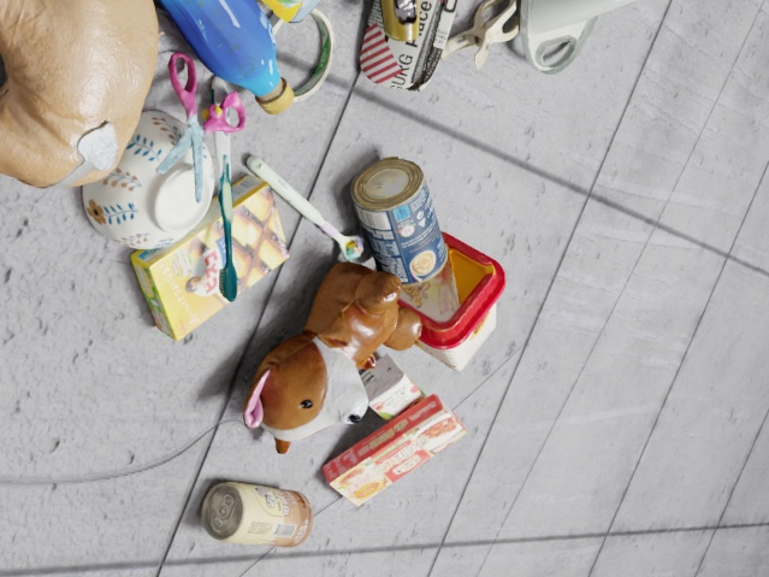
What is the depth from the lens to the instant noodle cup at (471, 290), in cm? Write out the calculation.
Edges: (479, 250), (440, 361)
Actual span parallel to the image plane ~ 12.7 cm
Span in pixels = sqrt((479 - 440)**2 + (361 - 250)**2) = 118 px
Focal length ~ 1100 px
Depth = focal length * actual span / span in pixels = 1100 * 12.7 / 118 = 118.4 cm
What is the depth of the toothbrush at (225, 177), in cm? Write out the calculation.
Edges: (220, 79), (225, 299)
Actual span parallel to the image plane ~ 18.6 cm
Span in pixels = sqrt((225 - 220)**2 + (299 - 79)**2) = 220 px
Depth = focal length * actual span / span in pixels = 1100 * 18.6 / 220 = 93.0 cm
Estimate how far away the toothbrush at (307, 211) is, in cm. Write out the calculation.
Edges: (249, 153), (361, 259)
Actual span parallel to the image plane ~ 14.5 cm
Span in pixels = sqrt((361 - 249)**2 + (259 - 153)**2) = 154 px
Depth = focal length * actual span / span in pixels = 1100 * 14.5 / 154 = 103.6 cm
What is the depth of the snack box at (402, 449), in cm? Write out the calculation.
Edges: (335, 491), (451, 411)
Actual span parallel to the image plane ~ 15.7 cm
Span in pixels = sqrt((451 - 335)**2 + (491 - 411)**2) = 141 px
Depth = focal length * actual span / span in pixels = 1100 * 15.7 / 141 = 122.5 cm
